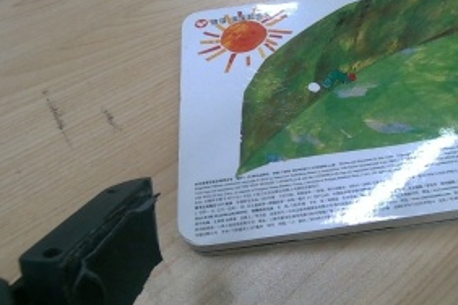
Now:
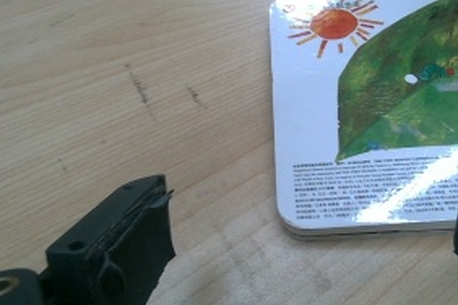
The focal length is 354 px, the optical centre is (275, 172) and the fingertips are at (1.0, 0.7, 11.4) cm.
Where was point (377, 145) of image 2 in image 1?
[277, 156]
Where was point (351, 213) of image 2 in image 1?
[247, 227]
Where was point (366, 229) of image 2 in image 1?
[263, 241]
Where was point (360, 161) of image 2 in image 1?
[260, 174]
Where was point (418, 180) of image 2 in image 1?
[313, 189]
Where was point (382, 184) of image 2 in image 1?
[278, 195]
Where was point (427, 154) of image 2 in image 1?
[324, 162]
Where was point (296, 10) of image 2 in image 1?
[208, 25]
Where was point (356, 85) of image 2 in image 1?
[261, 97]
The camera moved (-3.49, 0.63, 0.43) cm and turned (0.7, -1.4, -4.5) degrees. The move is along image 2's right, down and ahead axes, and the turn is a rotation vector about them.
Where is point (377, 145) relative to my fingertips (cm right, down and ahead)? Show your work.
In image 1: (277, 156)
Lens distortion: small
Corrected for the turn = (277, 156) rotated by (-0.7, 1.4, 4.5) degrees = (287, 161)
Disparity in x = 287 - 377 = -90 px
Pixels from centre = 287 - 275 = 12 px
Depth = (focal length × move right - pixels from centre × move ahead) / disparity = (354 × (-3.49) - 12 × 0.43) / (-90) = (-1235.46 - 5.16) / (-90) = -1240.62 / (-90) = 13.8 cm
Right of the camera = (x - centre x) × depth / focal length = (377 - 275) × 13.8 / 354 = 4.0 cm
Down from the camera = (y - centre y) × depth / focal length = (145 - 172) × 13.8 / 354 = -1.1 cm
Offset = (right, down, depth) - fingertips = (4.0, -1.1, 13.8) - (1.0, 0.7, 11.4) = (3.0, -1.8, 2.4) cm
Between the fingers? no
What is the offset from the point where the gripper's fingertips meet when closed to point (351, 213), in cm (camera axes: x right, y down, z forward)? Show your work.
In image 1: (247, 227)
Lens distortion: small
Corrected for the turn = (247, 227) rotated by (-0.7, 1.4, 4.5) degrees = (251, 229)
Disparity in x = 251 - 351 = -100 px
Pixels from centre = 251 - 275 = -24 px
Depth = (focal length × move right - pixels from centre × move ahead) / disparity = (354 × (-3.49) - (-24) × 0.43) / (-100) = (-1235.46 - (-10.32)) / (-100) = -1225.14 / (-100) = 12.3 cm
Right of the camera = (x - centre x) × depth / focal length = (351 - 275) × 12.3 / 354 = 2.6 cm
Down from the camera = (y - centre y) × depth / focal length = (213 - 172) × 12.3 / 354 = 1.4 cm
Offset = (right, down, depth) - fingertips = (2.6, 1.4, 12.3) - (1.0, 0.7, 11.4) = (1.6, 0.7, 0.9) cm
Between the fingers? maybe
